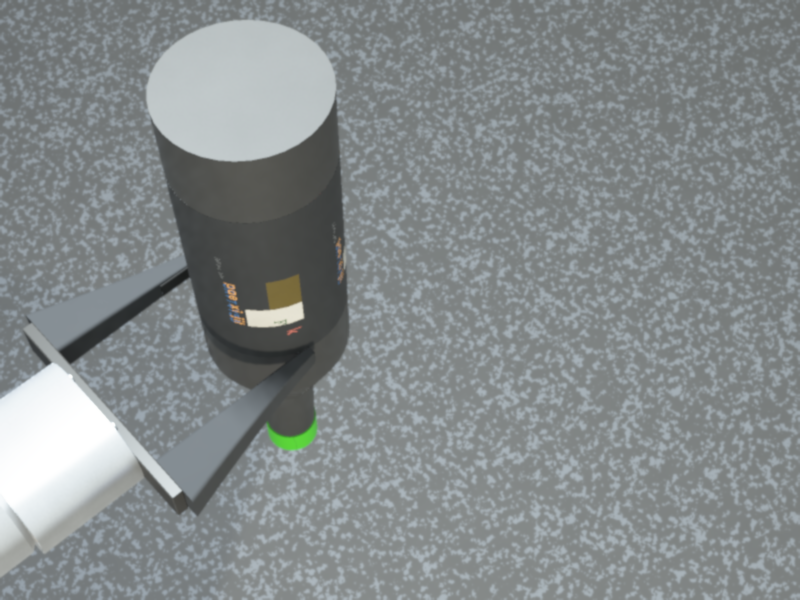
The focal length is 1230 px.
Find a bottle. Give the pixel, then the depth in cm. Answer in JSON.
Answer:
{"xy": [258, 202], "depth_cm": 49.5}

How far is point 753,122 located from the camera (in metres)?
1.74

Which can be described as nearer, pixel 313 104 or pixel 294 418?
pixel 313 104

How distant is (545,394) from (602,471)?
0.12 metres

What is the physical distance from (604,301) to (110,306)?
3.684ft

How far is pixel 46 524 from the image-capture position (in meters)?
0.54

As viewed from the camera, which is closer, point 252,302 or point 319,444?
point 252,302

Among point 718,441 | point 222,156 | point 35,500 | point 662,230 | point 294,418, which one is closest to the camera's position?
point 222,156

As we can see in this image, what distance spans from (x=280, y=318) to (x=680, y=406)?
3.653ft

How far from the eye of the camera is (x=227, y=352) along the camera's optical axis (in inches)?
23.90

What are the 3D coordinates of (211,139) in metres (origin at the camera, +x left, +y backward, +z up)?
(0.073, -0.478, 0.063)

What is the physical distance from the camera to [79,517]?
55.2 centimetres

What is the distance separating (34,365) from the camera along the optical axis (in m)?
1.63

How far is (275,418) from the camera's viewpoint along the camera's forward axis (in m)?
0.71

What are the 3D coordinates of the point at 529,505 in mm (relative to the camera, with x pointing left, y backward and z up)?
(-164, -1551, -260)

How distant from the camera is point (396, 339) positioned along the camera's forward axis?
64.30 inches

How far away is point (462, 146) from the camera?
1.74 m

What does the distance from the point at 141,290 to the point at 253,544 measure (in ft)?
3.21
